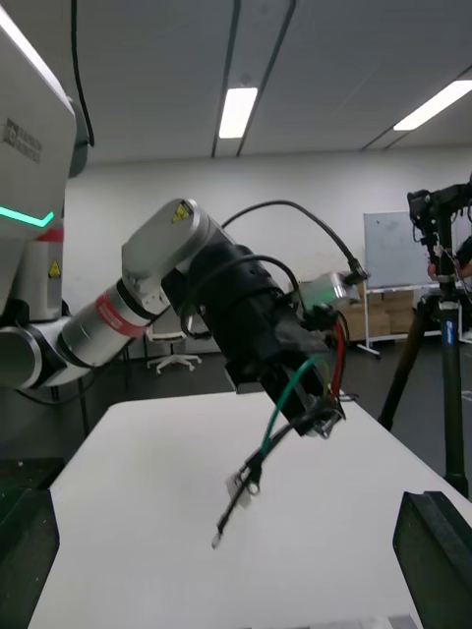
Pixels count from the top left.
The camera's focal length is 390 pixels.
### What's the distance from my viewpoint to the point at column 142, row 184 in cm?
520

### In this picture, how far from the camera is the point at column 299, row 513 in cm?
61

### Using depth, how far is the point at column 312, row 26 from the point at column 153, row 135 in cm?
222

### depth from camera for the point at column 153, row 135
In cm, please.
457

### How far off is the point at column 408, row 137 from whoever took this picture in cm?
512

### Which is closer to the camera if you compare the point at column 191, row 25 and the point at column 194, row 101?
point at column 191, row 25

### the depth at the point at column 312, row 26 in cm?
298

